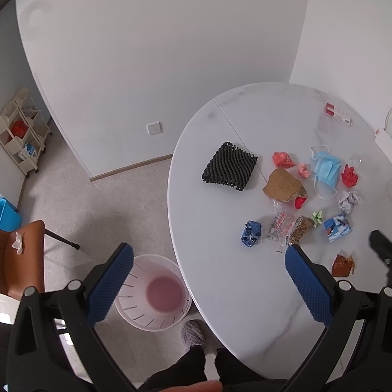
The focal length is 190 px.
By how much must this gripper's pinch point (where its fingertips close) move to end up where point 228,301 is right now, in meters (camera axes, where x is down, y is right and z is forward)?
(0.156, 0.048, 0.165)

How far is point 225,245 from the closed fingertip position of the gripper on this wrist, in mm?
236

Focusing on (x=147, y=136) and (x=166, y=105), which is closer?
(x=166, y=105)

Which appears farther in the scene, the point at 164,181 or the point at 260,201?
the point at 164,181

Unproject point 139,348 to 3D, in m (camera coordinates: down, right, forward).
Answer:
(0.898, -0.356, 0.781)

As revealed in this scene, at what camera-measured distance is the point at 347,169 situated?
0.392 metres

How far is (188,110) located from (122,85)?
1.614ft

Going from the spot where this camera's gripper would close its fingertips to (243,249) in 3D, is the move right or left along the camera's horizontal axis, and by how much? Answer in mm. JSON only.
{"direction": "right", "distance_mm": 84}

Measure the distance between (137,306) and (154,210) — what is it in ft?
2.451

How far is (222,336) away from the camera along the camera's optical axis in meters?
0.260

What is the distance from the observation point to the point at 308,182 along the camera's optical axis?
0.423 metres

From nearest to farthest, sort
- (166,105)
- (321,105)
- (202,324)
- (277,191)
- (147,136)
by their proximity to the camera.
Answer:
(277,191)
(321,105)
(202,324)
(166,105)
(147,136)

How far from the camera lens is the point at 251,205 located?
1.297 ft

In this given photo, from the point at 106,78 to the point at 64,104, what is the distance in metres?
0.312

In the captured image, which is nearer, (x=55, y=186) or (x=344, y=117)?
(x=344, y=117)

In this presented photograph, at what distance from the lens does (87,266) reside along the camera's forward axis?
1051 mm

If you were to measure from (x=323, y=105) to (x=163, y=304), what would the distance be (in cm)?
115.1

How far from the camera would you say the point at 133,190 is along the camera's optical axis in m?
1.355

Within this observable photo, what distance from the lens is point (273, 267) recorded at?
1.057ft

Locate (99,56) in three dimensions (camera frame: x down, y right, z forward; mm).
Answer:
(-725, -523, 665)

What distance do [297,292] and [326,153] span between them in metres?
0.432

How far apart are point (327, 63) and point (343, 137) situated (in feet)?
2.066

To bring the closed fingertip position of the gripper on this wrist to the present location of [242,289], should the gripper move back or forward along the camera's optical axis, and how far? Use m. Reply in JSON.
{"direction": "forward", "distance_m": 0.175}

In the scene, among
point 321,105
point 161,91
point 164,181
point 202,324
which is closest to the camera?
point 321,105

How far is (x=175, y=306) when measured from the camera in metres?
0.673

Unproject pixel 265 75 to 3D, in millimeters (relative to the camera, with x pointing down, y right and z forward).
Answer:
(-847, 470, 1024)

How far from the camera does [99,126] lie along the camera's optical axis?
1040mm
